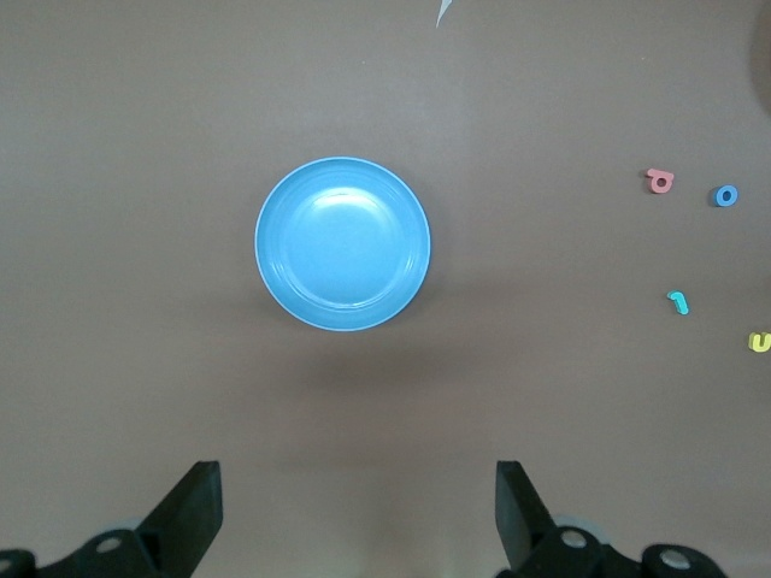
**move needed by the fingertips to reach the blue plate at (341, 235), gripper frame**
0.046 m to the left / 0.097 m up / 0.389 m forward

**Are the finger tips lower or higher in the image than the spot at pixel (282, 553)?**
higher

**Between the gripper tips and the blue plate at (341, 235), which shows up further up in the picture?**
the blue plate at (341, 235)

